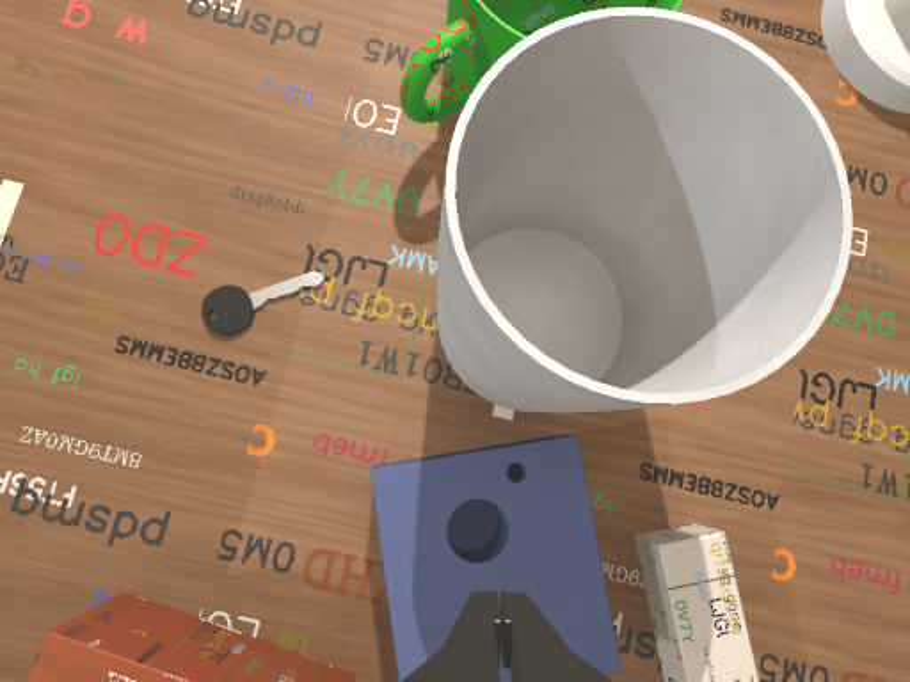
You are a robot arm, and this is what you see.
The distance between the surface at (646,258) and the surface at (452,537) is 5.2 in.
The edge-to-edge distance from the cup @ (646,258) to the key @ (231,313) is 2.0 in.
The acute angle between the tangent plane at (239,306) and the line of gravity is 90°.
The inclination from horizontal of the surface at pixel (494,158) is 88°.
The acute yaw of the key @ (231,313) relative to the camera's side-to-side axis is 13°.
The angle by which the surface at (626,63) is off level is 89°.
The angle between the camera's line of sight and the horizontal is 80°.
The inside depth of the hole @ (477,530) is 1.1 in.
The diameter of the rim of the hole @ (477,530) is 0.9 in.
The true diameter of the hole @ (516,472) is 0.3 in.
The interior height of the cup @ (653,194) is 5.2 in.
